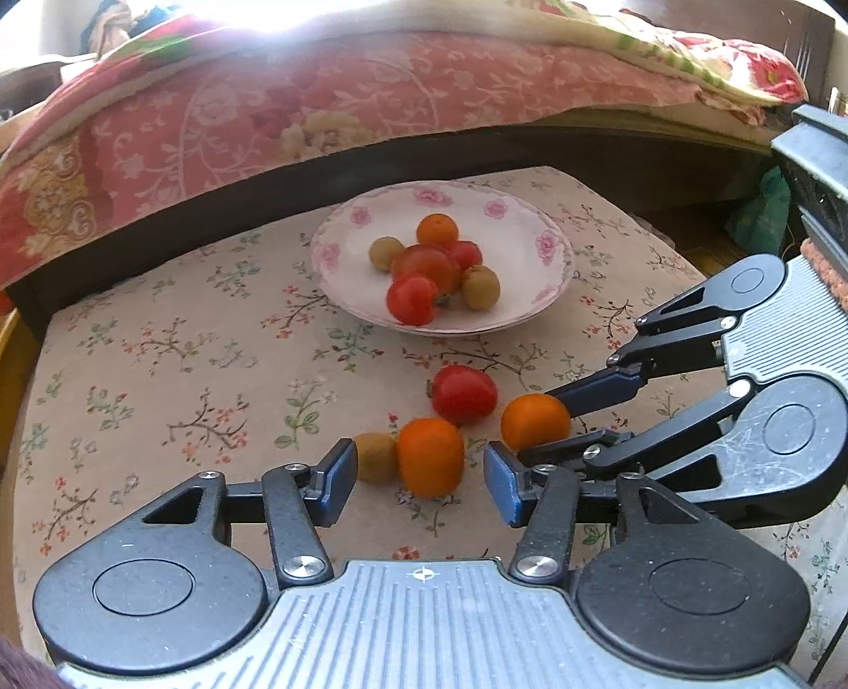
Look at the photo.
In reality, the large tomato at [464, 396] is three centimetres wide.
Edge to edge, the mandarin at [431, 448] spans three centimetres.
Of the large tomato at [464, 396] and the flowered plate, the one farther from the camera is the flowered plate.
